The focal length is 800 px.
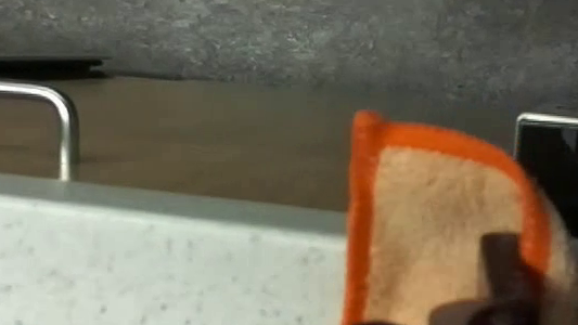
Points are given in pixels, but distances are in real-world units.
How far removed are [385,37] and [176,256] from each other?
0.907 meters

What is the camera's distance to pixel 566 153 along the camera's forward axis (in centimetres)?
22.2

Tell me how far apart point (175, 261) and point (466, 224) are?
0.242 ft

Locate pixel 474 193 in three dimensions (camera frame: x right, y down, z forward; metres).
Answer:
(0.041, 0.007, 0.174)

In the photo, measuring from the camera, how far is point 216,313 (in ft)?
0.656

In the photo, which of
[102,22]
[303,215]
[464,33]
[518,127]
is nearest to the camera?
[303,215]

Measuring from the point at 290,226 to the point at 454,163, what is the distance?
0.044 meters

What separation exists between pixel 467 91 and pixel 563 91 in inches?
4.91

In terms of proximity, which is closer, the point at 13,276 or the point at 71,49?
the point at 13,276

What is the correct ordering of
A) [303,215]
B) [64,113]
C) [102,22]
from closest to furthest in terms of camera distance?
1. [303,215]
2. [64,113]
3. [102,22]

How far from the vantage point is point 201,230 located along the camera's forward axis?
19.9cm

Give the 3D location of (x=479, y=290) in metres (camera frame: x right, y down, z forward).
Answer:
(0.040, 0.027, 0.162)

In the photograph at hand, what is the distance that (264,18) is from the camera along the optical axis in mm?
1141

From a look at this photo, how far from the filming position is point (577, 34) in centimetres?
97.4

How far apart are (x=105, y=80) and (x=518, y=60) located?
0.520m

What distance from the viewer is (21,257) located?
21.8cm

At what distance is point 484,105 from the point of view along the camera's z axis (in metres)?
1.034

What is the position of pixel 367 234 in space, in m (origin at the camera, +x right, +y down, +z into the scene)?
(0.018, 0.016, 0.180)

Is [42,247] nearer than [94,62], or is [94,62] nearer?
[42,247]

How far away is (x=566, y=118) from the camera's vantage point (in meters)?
0.223

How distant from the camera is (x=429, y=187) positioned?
0.178 meters

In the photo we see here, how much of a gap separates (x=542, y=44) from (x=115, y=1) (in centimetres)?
62.9

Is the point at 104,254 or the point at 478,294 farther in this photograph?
the point at 104,254
